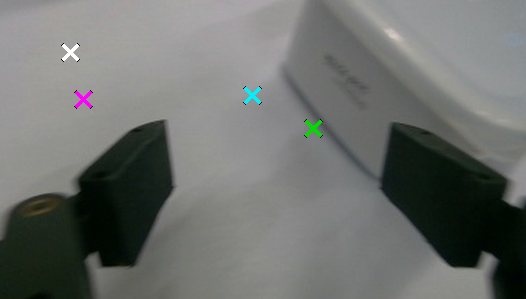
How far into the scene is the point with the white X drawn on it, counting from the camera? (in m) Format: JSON {"value_m": 0.147}
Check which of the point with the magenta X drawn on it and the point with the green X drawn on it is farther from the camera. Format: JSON {"value": "point with the green X drawn on it"}
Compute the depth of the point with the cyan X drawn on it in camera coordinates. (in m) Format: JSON {"value_m": 0.162}
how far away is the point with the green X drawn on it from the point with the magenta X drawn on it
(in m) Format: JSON {"value_m": 0.114}
